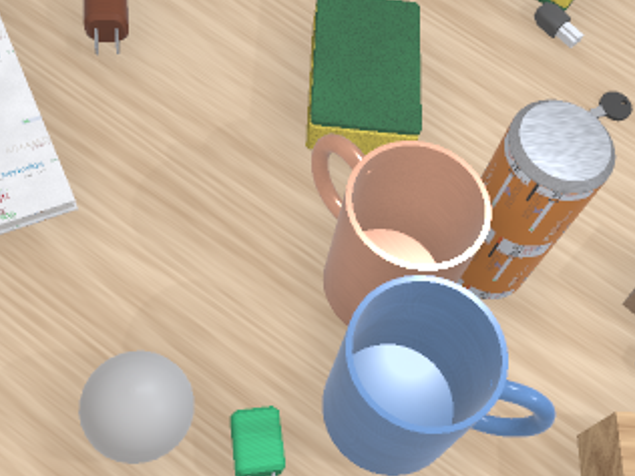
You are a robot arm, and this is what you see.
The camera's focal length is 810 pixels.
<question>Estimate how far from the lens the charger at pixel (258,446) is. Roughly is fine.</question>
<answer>41cm or so.</answer>
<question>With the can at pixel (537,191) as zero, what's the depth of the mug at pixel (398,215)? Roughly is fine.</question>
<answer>The mug at pixel (398,215) is farther by 10cm.</answer>
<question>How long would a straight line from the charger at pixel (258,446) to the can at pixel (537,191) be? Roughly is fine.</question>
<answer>approx 19cm</answer>
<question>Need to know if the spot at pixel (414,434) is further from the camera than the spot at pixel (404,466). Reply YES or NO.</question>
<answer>NO</answer>
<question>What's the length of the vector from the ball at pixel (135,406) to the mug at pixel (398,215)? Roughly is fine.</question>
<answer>I get 19cm.</answer>
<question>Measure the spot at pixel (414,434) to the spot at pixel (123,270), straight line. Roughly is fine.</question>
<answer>I'd say 20cm.</answer>
